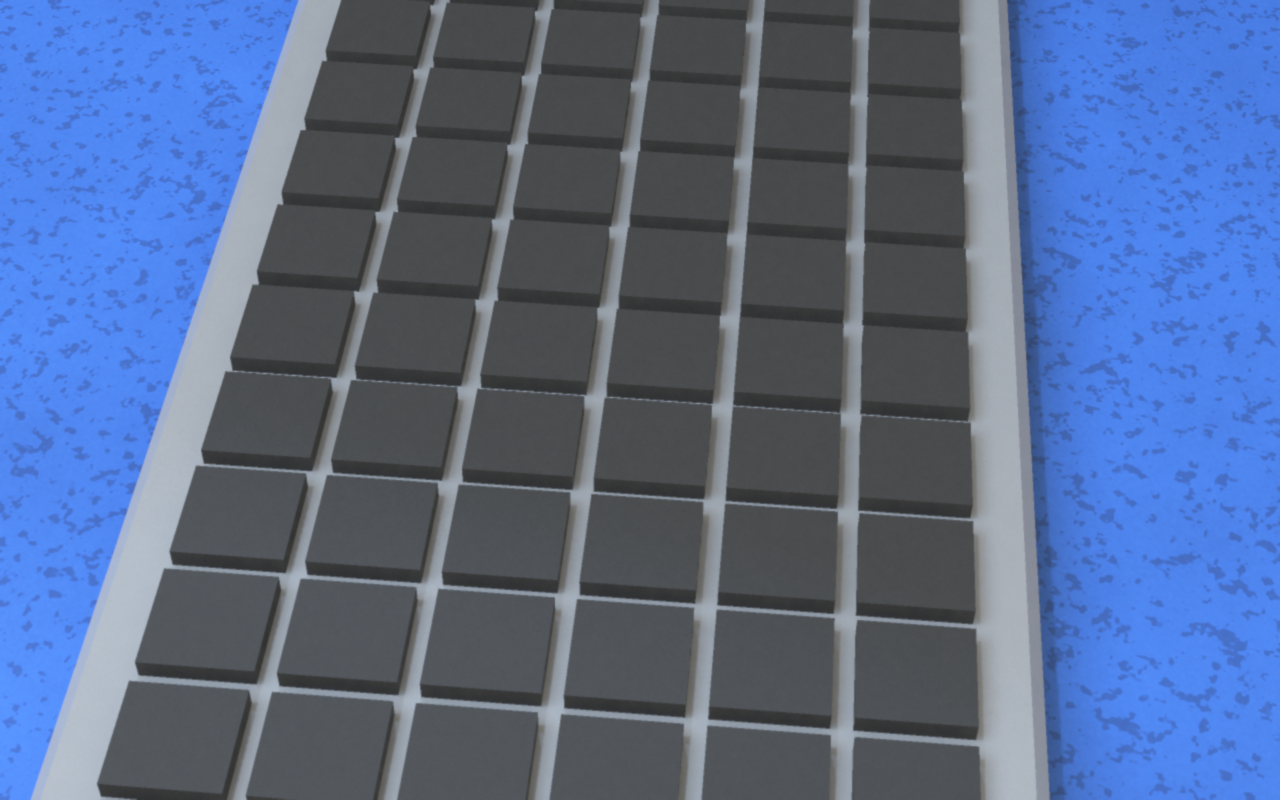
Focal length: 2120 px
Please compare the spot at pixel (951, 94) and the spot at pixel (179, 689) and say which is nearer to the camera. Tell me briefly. The spot at pixel (179, 689), by the look of it.
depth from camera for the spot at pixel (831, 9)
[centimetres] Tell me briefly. Looks like 38.1 cm.
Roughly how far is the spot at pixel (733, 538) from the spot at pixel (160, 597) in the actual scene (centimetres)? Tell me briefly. The distance is about 7.9 cm.
